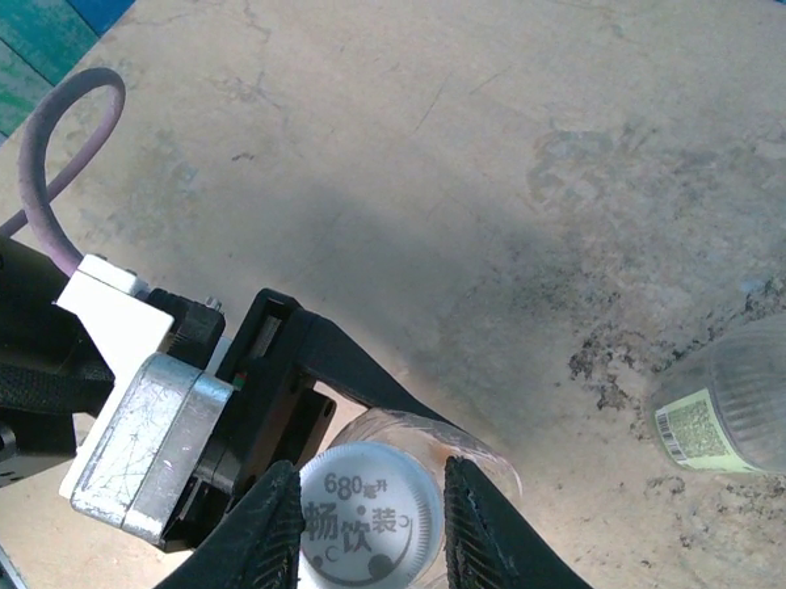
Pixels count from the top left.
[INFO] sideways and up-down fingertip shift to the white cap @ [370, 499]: 0.1 cm to the left, 0.7 cm down.
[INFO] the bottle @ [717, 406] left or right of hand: Right.
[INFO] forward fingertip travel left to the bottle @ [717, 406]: 10.2 cm.
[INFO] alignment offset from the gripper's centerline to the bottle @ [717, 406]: 14.3 cm to the right, 6.0 cm down.
